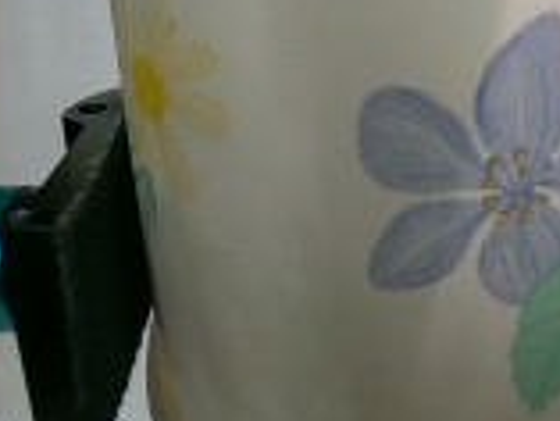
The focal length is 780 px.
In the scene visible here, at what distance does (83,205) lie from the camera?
0.078m

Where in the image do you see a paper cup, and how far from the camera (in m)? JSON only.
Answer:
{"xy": [404, 144], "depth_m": 0.066}

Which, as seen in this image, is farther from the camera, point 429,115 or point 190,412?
point 190,412

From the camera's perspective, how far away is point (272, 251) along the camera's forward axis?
0.072 m

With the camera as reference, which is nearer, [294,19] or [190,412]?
[294,19]

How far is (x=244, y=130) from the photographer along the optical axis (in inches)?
2.69

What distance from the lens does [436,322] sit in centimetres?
7.3

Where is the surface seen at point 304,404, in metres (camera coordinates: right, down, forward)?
(0.003, 0.020, 0.079)

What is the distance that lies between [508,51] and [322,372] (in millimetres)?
35

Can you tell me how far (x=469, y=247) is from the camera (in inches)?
2.73

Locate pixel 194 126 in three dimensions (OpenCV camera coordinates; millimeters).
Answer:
(-8, -8, 71)

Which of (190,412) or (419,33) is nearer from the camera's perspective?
(419,33)

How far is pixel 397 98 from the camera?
64 mm

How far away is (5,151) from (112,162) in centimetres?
9.5

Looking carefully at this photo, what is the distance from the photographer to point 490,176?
0.219ft

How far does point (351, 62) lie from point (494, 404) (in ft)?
0.124

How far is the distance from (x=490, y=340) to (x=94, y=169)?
0.145 feet

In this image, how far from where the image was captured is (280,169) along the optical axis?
0.069 metres
